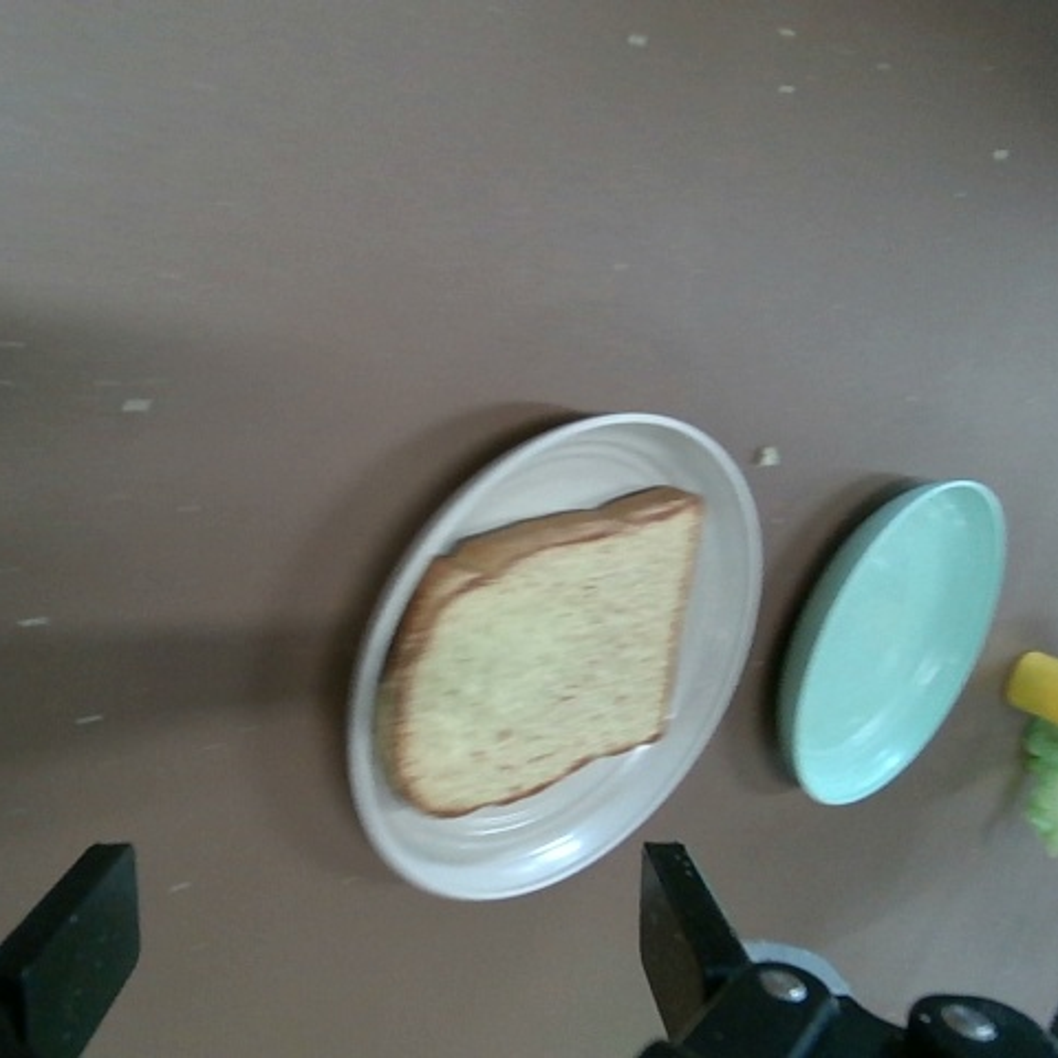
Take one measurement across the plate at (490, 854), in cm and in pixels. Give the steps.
Actual size ≈ 20.2 cm
Edges: (405, 875), (699, 433)
Size in the image = √((699 − 405)² + (875 − 433)²) = 531 px
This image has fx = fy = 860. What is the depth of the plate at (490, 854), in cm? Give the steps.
Distance from the camera = focal length × actual size / size in the image = 860 × 20.2 / 531 = 32.7 cm
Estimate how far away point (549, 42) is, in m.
0.262
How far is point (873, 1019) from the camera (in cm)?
10.6
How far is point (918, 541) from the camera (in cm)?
48.3
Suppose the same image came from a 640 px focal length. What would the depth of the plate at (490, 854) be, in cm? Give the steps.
Distance from the camera = focal length × actual size / size in the image = 640 × 20.2 / 531 = 24.3 cm
